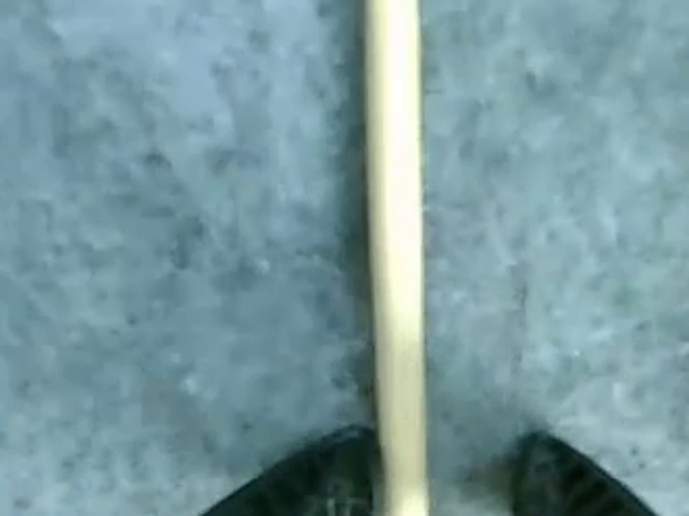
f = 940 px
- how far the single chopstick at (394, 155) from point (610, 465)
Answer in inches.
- Roughly 1.9 inches in a straight line.
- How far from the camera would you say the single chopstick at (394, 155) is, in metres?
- Estimated at 0.104 metres.
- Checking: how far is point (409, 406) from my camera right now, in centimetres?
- Point (409, 406) sits about 11.3 centimetres away.
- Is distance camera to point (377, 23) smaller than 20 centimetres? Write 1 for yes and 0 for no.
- 1
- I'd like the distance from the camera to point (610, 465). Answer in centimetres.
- I'd estimate 11.6 centimetres.
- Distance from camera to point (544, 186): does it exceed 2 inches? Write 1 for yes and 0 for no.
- 1
